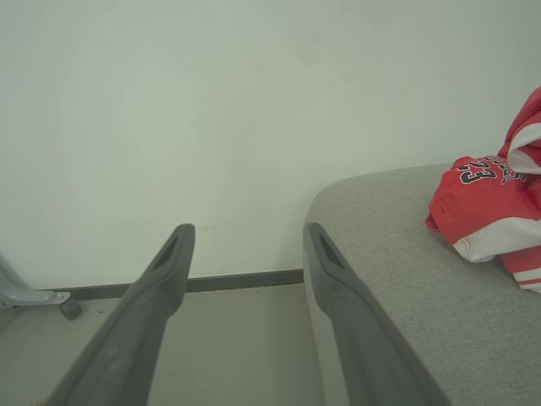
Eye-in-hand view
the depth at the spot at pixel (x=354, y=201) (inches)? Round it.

18 inches

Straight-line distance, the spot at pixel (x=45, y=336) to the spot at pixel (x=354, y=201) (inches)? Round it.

35 inches

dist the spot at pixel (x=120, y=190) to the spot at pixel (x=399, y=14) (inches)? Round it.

26 inches

